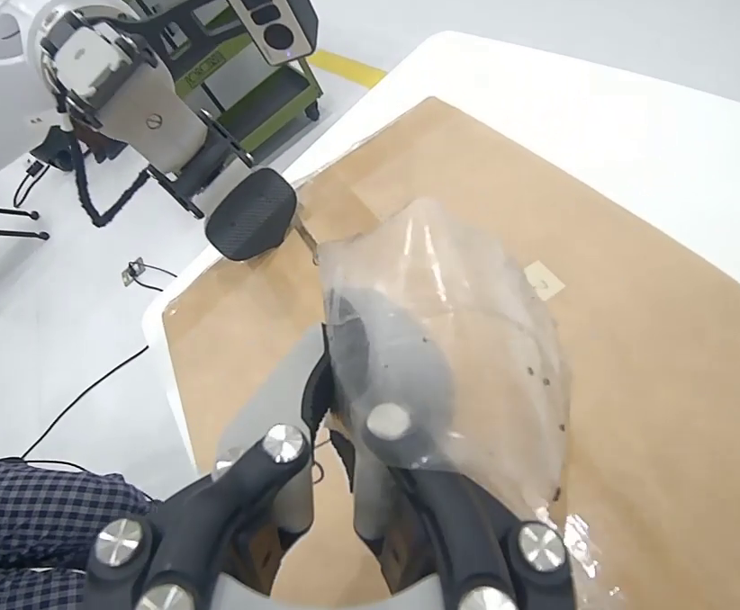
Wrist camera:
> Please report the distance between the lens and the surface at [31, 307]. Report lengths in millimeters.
It's roughly 2026 millimeters from the lens.
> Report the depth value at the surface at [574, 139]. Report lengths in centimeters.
It's 42.3 centimeters away.
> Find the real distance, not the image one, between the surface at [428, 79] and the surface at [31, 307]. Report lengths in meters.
Somewhere around 2.331 meters.
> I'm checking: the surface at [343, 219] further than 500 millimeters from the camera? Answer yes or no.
no
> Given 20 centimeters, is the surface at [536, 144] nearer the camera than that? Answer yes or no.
no
